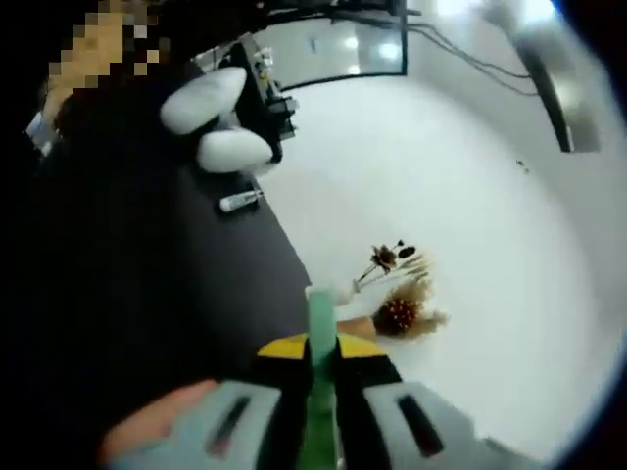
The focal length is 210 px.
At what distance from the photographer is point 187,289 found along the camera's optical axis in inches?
3.63

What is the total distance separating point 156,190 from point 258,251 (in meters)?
0.17

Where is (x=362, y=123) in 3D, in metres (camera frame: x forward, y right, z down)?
(1.167, 0.258, -0.732)

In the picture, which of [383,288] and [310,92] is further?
[310,92]

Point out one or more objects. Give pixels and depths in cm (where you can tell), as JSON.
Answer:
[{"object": "narrow green handle", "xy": [319, 317], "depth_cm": 9.6}, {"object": "black tabletop", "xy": [147, 294]}, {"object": "white wall", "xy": [441, 176], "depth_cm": 87.1}]

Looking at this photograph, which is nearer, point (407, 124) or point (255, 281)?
point (255, 281)

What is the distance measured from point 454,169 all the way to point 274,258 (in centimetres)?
103.4

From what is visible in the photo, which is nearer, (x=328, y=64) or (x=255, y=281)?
(x=255, y=281)

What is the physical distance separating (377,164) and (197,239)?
982 millimetres

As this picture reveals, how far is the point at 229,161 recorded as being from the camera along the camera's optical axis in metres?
0.15

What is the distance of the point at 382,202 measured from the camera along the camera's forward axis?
0.84m

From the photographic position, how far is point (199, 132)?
0.12 meters

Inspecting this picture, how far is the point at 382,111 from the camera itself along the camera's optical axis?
1243 millimetres

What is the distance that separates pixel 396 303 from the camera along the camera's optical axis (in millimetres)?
475

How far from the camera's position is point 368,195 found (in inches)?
34.03

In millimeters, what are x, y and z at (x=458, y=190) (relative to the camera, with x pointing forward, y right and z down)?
(816, 648, -225)

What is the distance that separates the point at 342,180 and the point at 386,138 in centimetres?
44.1

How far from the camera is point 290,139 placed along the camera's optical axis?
116.6cm
